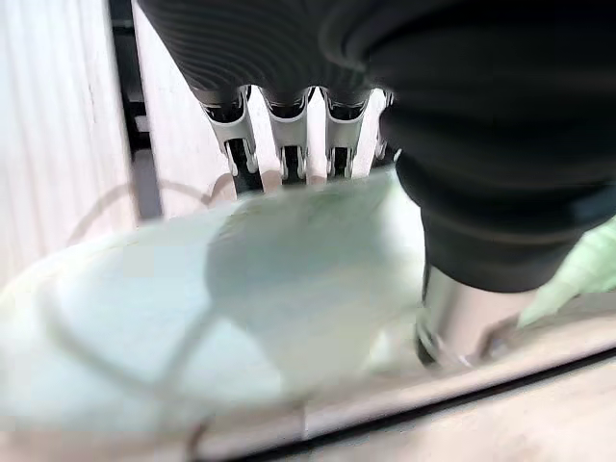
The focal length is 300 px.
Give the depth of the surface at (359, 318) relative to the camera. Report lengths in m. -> roughly 0.098 m
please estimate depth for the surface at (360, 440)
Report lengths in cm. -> roughly 8.0 cm
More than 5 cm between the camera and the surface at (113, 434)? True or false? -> true
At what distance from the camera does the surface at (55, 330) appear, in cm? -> roughly 10.3 cm
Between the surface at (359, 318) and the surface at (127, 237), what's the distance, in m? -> roughly 0.084 m
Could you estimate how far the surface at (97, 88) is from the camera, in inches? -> roughly 5.4 in
